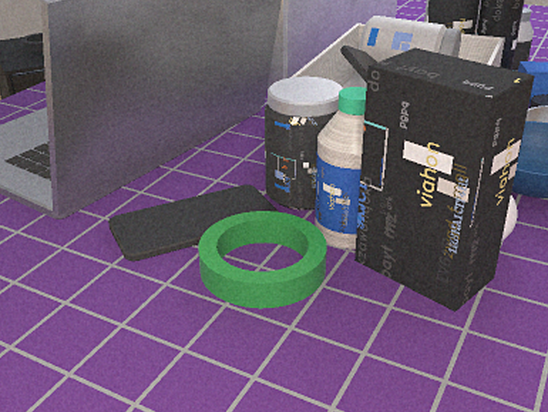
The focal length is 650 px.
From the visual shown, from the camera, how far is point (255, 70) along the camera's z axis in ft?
2.58

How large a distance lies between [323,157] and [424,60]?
117 millimetres

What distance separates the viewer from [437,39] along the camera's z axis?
29.06 inches

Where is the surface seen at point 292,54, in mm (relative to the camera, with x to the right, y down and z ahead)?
(25, -210, 902)

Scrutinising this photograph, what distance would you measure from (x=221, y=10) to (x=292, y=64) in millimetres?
248

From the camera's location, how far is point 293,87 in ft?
1.99

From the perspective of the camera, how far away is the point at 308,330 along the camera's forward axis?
1.588 feet

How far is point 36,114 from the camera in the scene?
2.669ft

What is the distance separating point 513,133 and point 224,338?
251 mm

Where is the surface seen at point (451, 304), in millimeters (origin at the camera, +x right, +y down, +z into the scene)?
(134, 74, 500)

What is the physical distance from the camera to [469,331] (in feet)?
1.58

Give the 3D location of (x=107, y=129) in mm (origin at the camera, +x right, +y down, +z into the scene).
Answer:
(-158, -73, 610)

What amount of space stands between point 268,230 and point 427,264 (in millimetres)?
145

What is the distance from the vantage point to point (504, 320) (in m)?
0.49

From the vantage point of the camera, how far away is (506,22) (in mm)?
853

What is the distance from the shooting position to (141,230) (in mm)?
587
